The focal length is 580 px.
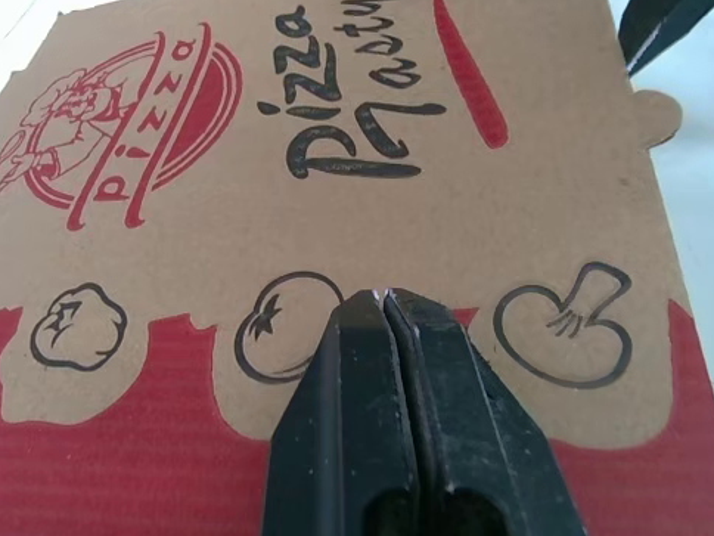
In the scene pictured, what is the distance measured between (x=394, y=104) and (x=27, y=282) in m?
0.096

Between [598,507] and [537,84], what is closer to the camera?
[598,507]

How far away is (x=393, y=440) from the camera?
0.062 meters

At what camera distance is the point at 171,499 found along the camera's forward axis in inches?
3.71

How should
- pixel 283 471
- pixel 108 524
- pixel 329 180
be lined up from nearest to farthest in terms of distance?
pixel 283 471
pixel 108 524
pixel 329 180

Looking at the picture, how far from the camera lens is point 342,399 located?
66 mm

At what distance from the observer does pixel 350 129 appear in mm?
137

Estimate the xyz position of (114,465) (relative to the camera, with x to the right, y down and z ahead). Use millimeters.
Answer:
(-42, 35, 100)

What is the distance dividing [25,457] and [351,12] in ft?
0.456

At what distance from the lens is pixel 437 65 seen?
0.144m

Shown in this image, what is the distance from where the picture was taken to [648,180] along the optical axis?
11.1 cm

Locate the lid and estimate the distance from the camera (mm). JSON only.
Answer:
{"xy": [345, 120], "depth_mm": 139}

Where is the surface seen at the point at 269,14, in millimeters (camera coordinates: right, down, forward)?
(-27, -79, 176)

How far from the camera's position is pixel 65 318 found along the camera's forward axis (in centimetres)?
12.2

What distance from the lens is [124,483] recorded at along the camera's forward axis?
98 millimetres

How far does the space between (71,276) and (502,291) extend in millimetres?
94

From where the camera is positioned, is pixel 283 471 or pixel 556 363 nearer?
pixel 283 471

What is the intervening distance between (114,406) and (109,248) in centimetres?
4.1
